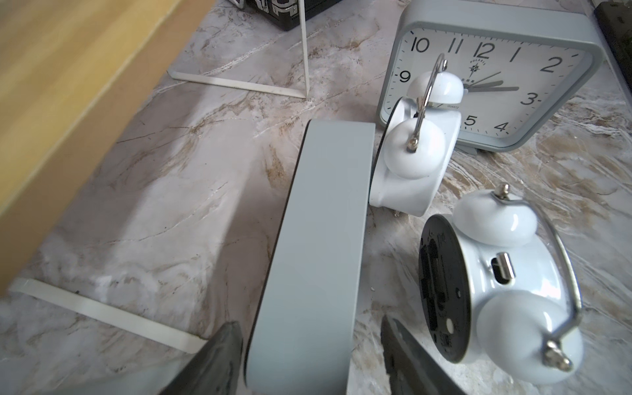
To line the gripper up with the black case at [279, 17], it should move 4.8 cm left and 17.3 cm up.
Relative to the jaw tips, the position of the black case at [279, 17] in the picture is higher.
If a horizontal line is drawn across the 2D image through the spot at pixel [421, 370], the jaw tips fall above it.
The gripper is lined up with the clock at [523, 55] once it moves 16.4 cm right and 10.8 cm up.
